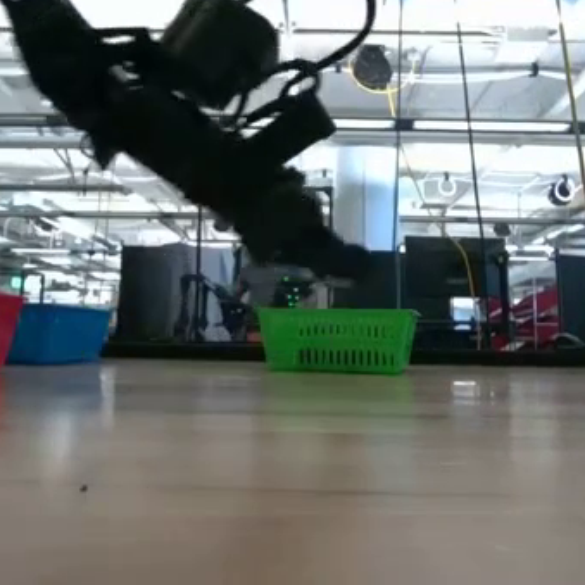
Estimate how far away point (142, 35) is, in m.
0.38
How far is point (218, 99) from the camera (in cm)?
42.0
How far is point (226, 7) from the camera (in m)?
0.39
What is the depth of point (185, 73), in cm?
39.5
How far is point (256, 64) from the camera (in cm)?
41.1
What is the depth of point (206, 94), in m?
0.40
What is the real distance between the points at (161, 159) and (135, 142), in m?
0.02
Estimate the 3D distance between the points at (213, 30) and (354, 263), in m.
0.19
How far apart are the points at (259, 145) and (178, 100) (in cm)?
6.5
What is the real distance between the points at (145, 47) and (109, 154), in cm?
7.5
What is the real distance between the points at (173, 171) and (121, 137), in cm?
4.1
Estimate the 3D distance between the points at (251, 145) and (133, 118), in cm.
8.0
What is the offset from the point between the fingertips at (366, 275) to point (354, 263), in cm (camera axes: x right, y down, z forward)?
-1.0, -0.9, -1.1
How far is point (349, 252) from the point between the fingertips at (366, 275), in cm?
2.7
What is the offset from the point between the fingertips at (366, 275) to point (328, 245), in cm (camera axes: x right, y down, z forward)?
-3.0, -2.1, -2.0
